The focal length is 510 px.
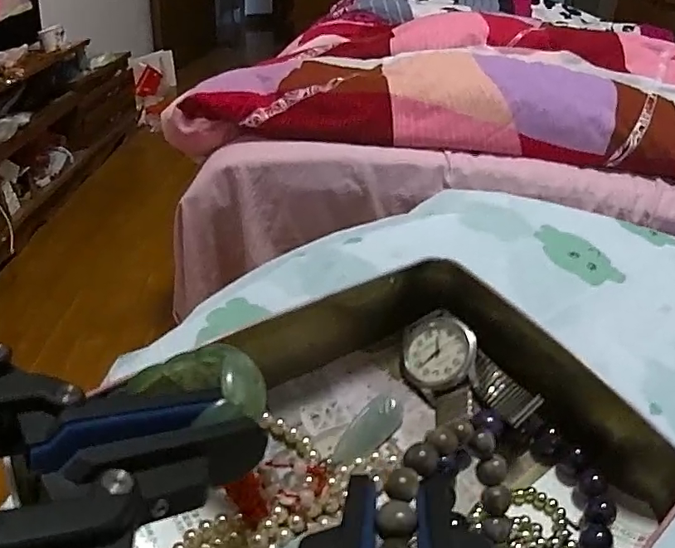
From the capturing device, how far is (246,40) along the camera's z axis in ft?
13.180

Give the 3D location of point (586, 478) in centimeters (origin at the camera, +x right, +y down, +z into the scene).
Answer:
(9.9, 7.9, 17.2)

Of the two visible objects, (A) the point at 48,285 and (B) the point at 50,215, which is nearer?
(A) the point at 48,285

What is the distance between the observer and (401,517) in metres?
0.099

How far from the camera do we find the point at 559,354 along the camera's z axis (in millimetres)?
186

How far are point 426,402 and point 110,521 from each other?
0.160 m

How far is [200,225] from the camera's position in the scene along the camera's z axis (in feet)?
2.766

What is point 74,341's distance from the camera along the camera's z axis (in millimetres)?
1138

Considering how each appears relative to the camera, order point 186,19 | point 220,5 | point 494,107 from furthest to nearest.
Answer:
point 220,5, point 186,19, point 494,107

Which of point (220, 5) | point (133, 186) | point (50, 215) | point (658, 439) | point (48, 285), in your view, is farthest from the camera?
point (220, 5)

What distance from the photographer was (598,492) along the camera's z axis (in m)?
0.168

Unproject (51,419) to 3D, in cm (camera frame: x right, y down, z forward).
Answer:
(-6.9, 3.1, 10.4)

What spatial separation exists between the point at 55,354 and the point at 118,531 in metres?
1.217

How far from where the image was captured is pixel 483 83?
0.794 m

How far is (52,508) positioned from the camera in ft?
0.250

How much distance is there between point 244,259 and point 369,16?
996 millimetres

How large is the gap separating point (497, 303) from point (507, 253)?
0.342ft

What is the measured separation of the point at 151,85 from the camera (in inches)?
104.63

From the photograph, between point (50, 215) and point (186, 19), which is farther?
point (186, 19)

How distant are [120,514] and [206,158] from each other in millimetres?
883

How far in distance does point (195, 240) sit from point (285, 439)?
709 mm

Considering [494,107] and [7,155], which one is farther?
[7,155]

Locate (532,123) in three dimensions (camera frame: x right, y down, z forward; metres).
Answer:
(0.314, -0.261, 0.777)
